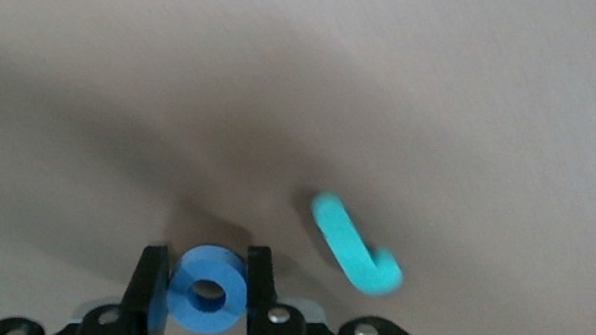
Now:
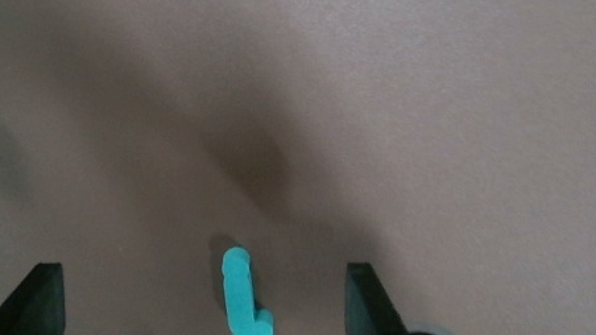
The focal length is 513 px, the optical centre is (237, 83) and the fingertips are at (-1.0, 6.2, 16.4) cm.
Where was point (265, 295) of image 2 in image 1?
[374, 234]
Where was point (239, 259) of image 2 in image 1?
[330, 206]
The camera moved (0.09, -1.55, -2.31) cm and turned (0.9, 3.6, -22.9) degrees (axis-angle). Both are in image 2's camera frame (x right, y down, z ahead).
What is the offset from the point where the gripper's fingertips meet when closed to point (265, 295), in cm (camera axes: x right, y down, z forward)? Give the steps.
Match in image 1: (374, 234)
Lens distortion: small
Without the rotation = (374, 234) rotated by (-0.9, -3.6, 22.9) degrees = (271, 276)
Shift in y = 276 − 295 = -19 px
Pixels from centre = 276 − 83 = 193 px
Depth = (focal length × move down − pixels from centre × move ahead) ÷ shift = (513 × (-1.55) − 193 × (-2.31)) ÷ (-19) = (-795.15 − (-445.83)) ÷ (-19) = -349.32 ÷ (-19) = 18.4 cm
Right of the camera = (x − centre x) × depth ÷ focal length = (265 − 237) × 18.4 ÷ 513 = 1.0 cm
Down from the camera = (y − centre y) × depth ÷ focal length = (295 − 83) × 18.4 ÷ 513 = 7.6 cm
From the fingertips = (right, down, depth) − fingertips = (1.0, 7.6, 18.4) − (-1.0, 6.2, 16.4) = (2.0, 1.4, 2.0) cm
Between the fingers? no
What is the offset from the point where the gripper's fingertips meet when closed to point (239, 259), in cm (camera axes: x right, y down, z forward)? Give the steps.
Match in image 1: (330, 206)
Lens distortion: small
Without the rotation = (330, 206) rotated by (-0.9, -3.6, 22.9) degrees = (242, 234)
Shift in y = 234 − 259 = -25 px
Pixels from centre = 234 − 83 = 151 px
Depth = (focal length × move down − pixels from centre × move ahead) ÷ shift = (513 × (-1.55) − 151 × (-2.31)) ÷ (-25) = (-795.15 − (-348.81)) ÷ (-25) = -446.34 ÷ (-25) = 17.9 cm
Right of the camera = (x − centre x) × depth ÷ focal length = (239 − 237) × 17.9 ÷ 513 = 0.1 cm
Down from the camera = (y − centre y) × depth ÷ focal length = (259 − 83) × 17.9 ÷ 513 = 6.1 cm
From the fingertips = (right, down, depth) − fingertips = (0.1, 6.1, 17.9) − (-1.0, 6.2, 16.4) = (1.1, -0.1, 1.5) cm
Between the fingers? maybe
